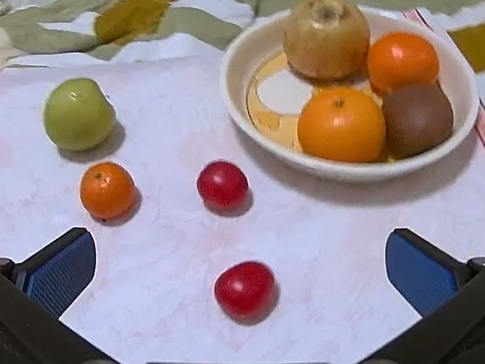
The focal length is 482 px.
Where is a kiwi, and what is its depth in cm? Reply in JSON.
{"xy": [417, 109], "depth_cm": 30.5}
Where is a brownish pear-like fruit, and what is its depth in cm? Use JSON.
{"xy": [325, 37], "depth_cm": 36.0}
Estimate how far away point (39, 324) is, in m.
0.069
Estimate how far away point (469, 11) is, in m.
0.778
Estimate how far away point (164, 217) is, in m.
0.310
